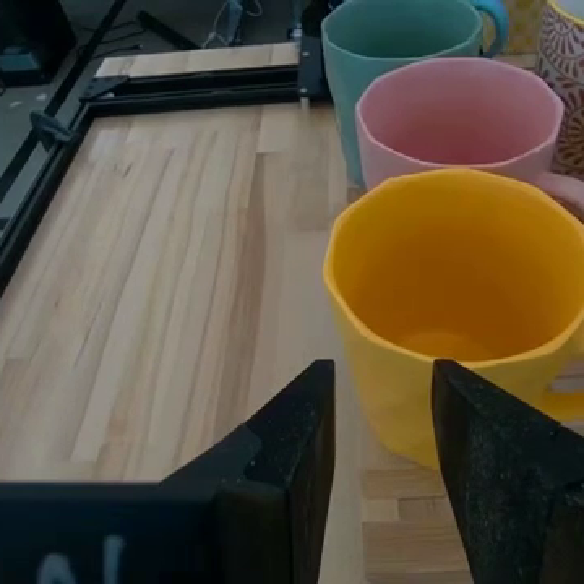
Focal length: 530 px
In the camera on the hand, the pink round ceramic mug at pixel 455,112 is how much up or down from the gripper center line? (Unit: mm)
up by 53
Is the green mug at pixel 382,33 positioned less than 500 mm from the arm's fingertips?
yes
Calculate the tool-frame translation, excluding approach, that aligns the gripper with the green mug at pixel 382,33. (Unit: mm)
right by 12, then up by 98
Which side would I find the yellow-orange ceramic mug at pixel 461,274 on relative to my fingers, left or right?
right
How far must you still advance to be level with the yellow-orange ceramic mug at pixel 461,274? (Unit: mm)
119
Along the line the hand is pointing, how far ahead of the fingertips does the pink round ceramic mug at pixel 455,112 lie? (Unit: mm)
179
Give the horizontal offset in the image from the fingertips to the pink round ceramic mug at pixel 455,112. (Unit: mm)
right by 44
